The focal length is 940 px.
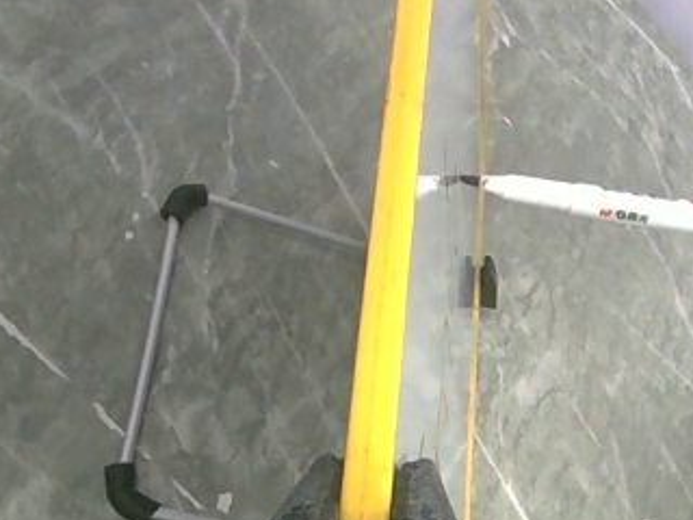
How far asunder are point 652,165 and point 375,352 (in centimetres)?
58.4

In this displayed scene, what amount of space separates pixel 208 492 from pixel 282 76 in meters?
0.23

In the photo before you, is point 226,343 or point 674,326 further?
point 674,326

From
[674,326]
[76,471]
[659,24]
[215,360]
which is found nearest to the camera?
[76,471]

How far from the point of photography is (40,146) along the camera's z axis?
40.8 cm

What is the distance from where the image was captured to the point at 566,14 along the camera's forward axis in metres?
0.70

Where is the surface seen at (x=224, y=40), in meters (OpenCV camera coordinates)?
(-0.061, -0.111, 0.497)

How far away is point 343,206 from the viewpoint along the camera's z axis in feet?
1.58

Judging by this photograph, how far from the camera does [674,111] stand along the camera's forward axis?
2.357 ft

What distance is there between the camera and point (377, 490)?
11.3 cm

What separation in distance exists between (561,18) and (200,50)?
31.8cm

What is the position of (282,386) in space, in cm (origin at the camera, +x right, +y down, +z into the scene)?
(-2.7, 5.6, 40.8)

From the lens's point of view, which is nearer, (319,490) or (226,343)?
(319,490)

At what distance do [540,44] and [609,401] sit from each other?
0.887 feet

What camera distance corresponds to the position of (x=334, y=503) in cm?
11.4

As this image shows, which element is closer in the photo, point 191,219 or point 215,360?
point 215,360

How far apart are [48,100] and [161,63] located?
0.213ft

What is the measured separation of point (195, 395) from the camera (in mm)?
385

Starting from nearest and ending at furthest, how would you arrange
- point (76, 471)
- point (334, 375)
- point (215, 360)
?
point (76, 471) < point (215, 360) < point (334, 375)

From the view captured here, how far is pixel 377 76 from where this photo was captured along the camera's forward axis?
55.0 cm

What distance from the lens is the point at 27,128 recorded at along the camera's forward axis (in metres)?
0.41

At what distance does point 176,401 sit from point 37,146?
12.3 centimetres

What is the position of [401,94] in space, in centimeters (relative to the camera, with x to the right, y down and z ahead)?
(0.9, -2.7, 15.5)
